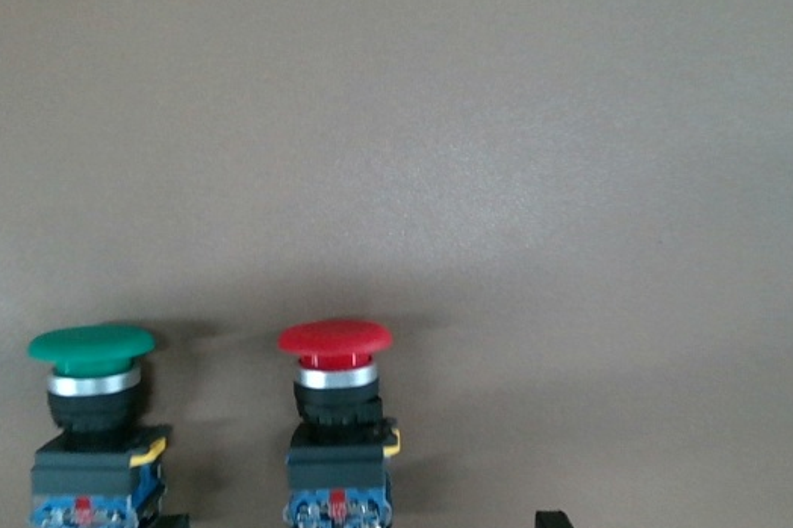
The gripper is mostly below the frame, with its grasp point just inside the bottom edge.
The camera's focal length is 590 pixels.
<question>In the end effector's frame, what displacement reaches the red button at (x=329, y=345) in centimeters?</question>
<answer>In the end effector's own frame, reaching the red button at (x=329, y=345) takes a move of 1.3 cm left, 4.4 cm up and 3.7 cm forward.</answer>
